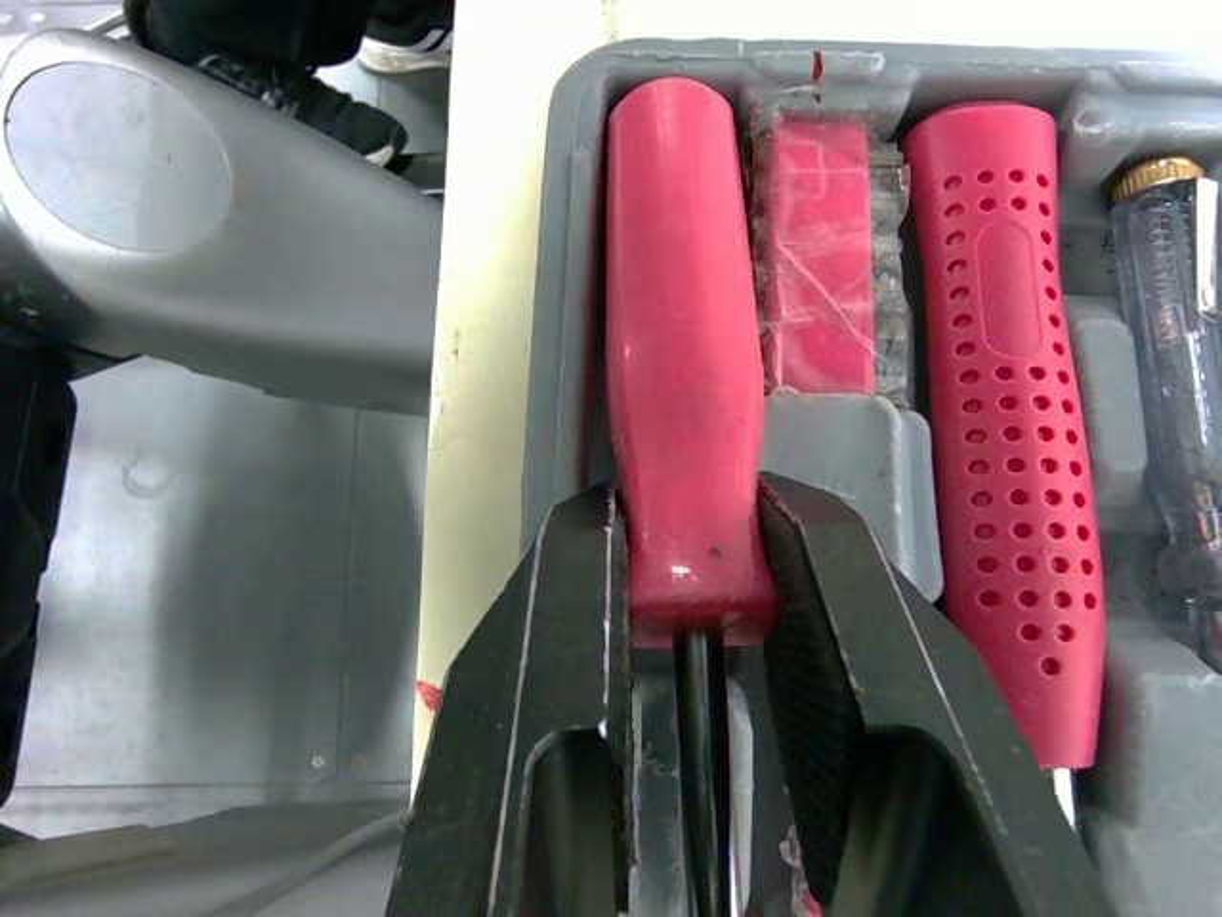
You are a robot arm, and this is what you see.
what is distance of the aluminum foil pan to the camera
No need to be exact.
This photo doesn't show any aluminum foil pan.
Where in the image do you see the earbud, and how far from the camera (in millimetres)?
I can't answer that: there isn't an earbud in the photo.
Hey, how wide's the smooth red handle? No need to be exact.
20 millimeters
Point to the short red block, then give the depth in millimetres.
(825, 213), 113 millimeters
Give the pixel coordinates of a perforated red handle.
(1003, 383)
